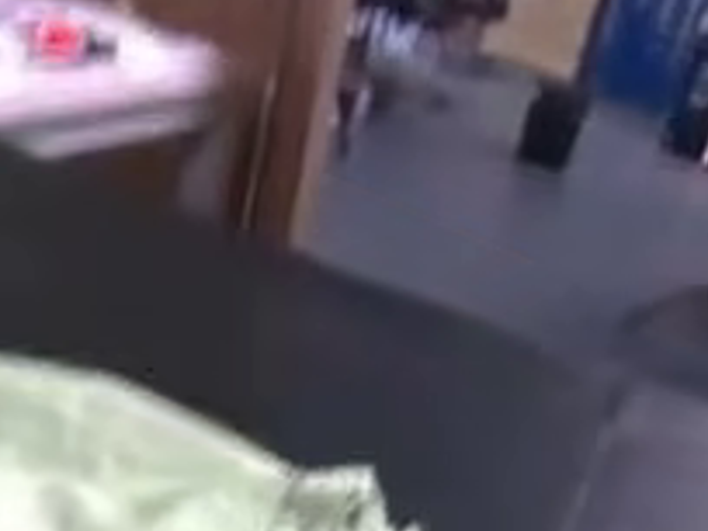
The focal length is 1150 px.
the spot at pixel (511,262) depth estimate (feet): 12.3
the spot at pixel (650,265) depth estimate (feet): 13.6
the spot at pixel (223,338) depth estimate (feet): 1.7
